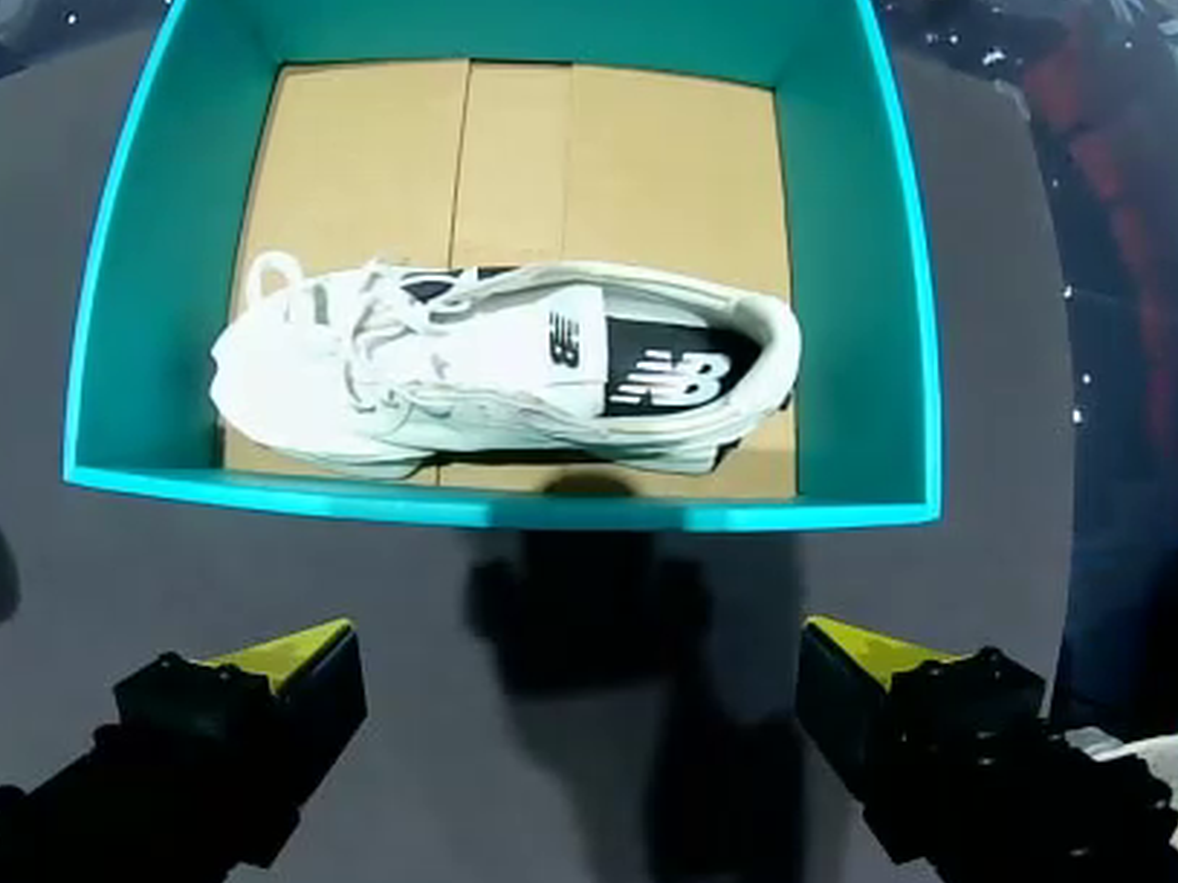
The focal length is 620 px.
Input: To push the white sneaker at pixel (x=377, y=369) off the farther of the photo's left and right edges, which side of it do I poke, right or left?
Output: left
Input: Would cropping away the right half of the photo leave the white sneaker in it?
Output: yes
